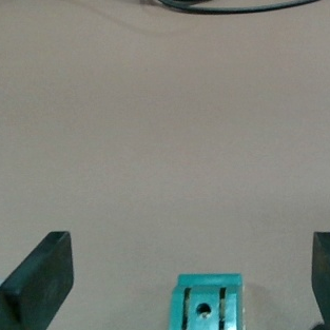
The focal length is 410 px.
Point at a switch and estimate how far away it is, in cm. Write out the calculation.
Pixel: (206, 321)
Edges: (170, 314), (242, 314)
Apparent size = 242 − 170 = 72 px
Real size ≈ 4.2 cm
Distance from the camera = focal length × real size ÷ apparent size = 410 × 4.2 ÷ 72 = 23.9 cm
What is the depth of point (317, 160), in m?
0.351
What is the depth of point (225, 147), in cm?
36.7
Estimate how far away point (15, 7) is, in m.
0.526
